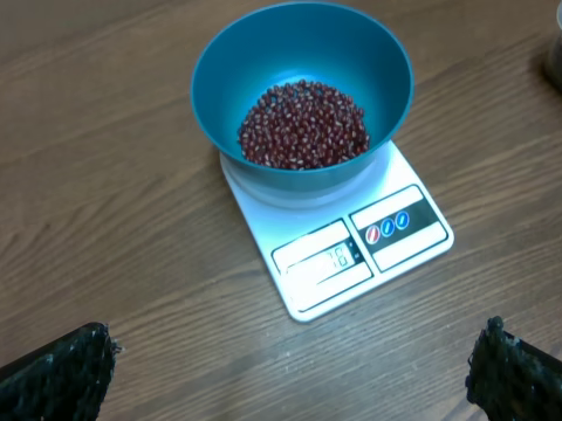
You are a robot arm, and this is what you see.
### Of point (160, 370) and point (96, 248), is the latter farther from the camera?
yes

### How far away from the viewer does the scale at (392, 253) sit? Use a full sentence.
The z-distance from the camera to the scale at (392, 253) is 308 mm.

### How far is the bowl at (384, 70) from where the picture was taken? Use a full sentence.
The distance from the camera to the bowl at (384, 70) is 312 mm.

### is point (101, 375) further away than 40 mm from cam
yes

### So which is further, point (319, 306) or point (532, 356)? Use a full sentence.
Between point (319, 306) and point (532, 356), the one lying at greater depth is point (319, 306).

